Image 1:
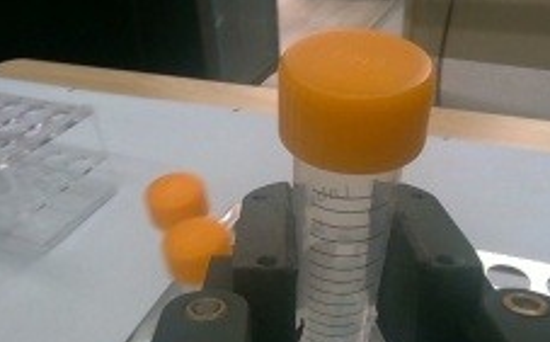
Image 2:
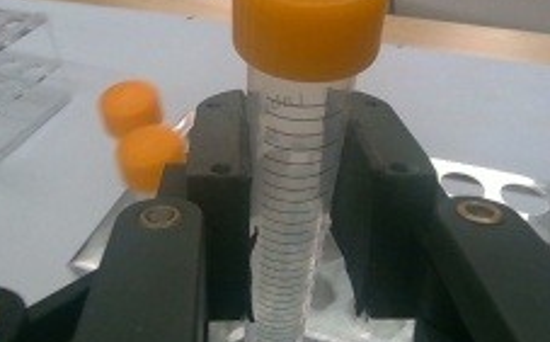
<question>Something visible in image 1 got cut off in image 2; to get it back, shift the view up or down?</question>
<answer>up</answer>
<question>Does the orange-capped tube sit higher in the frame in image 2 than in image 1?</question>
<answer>yes</answer>
